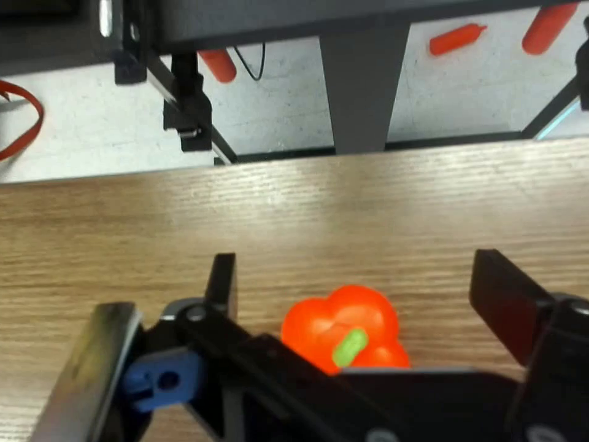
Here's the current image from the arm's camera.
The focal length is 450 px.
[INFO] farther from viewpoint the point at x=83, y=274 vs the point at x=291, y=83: the point at x=291, y=83
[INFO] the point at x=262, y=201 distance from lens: 245 mm
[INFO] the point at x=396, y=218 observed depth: 234 mm
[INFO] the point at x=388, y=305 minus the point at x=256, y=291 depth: -41 mm
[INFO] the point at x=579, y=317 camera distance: 116 mm
